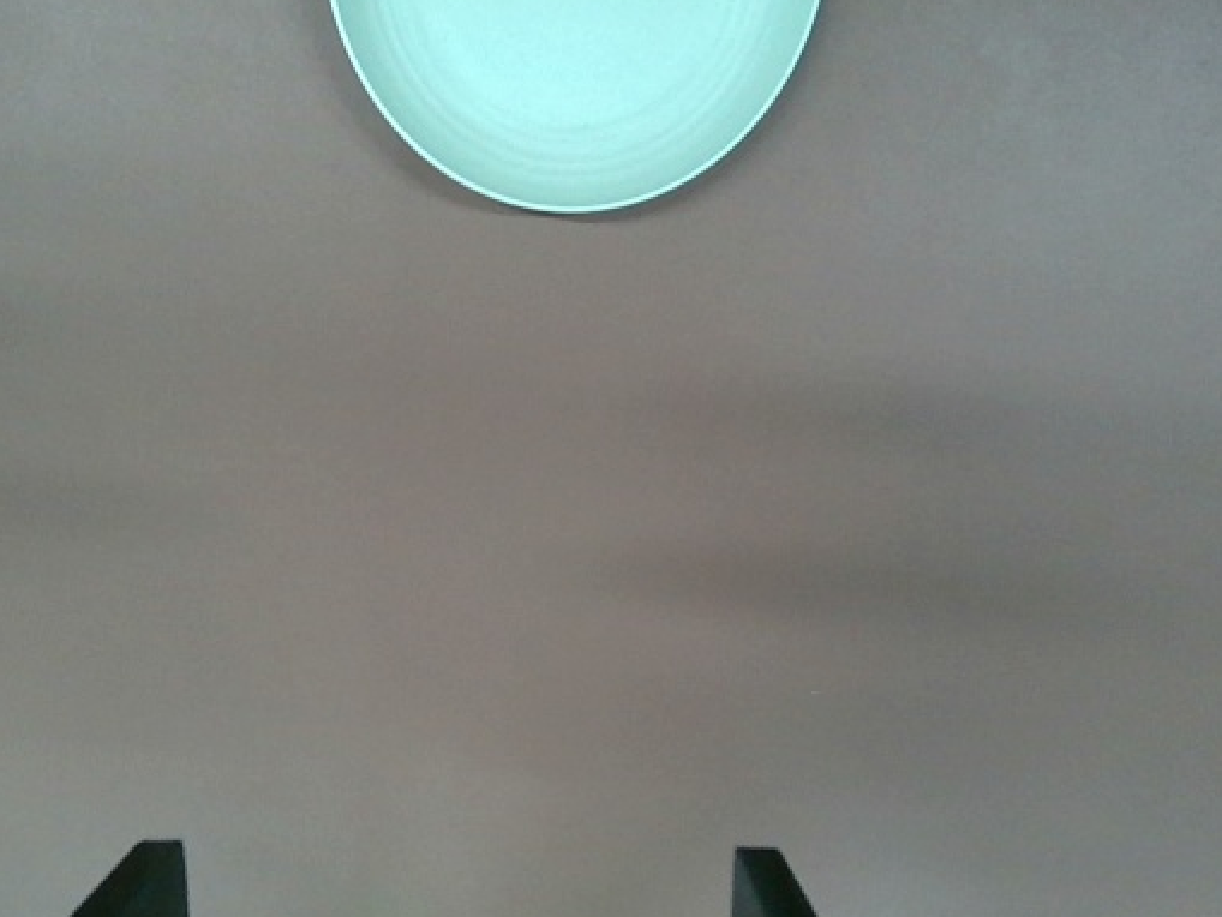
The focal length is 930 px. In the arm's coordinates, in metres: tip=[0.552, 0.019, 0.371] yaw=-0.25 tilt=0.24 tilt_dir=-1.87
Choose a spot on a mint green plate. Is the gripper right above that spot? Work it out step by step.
Mint green plate: pixel (567, 80)
Spot straight below the gripper: (510, 407)
Gap right in the picture ≈ 0.030 m
Gap up in the picture ≈ 0.162 m
Picture right, in the arm's axes = (cos(yaw), sin(yaw)) = (cos(-0.25), sin(-0.25)) = (0.969, -0.247)
Picture up, in the arm's axes = (-sin(yaw), cos(yaw)) = (0.247, 0.969)
Move = gap right × picture right + gap up × picture up = 0.030 × (0.969, -0.247) + 0.162 × (0.247, 0.969) = (0.069, 0.150) m
Target = tip + move = (0.552, 0.019) + (0.069, 0.150) = (0.621, 0.169) m
Distance to move = √(0.069² + 0.150²) = 0.165 m
Lined up (within 0.02 m)? 0.165 ≥ 0.02, so no
